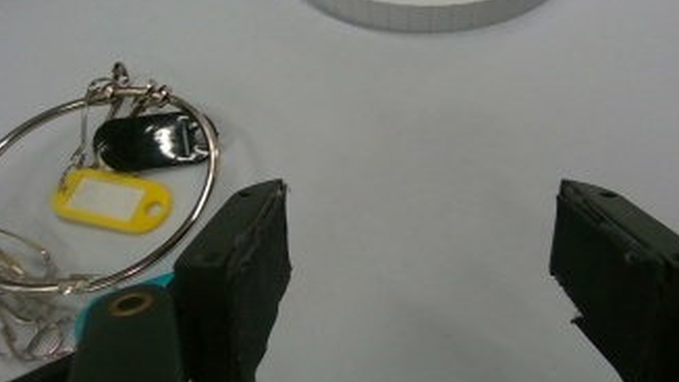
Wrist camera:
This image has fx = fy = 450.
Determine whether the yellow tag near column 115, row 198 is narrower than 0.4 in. No
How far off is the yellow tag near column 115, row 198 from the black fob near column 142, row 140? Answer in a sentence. The yellow tag near column 115, row 198 lies at a distance from the black fob near column 142, row 140 of about 1.0 in.
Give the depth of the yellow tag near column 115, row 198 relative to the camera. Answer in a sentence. Along the camera's viewing axis, the yellow tag near column 115, row 198 is 7.0 in out.
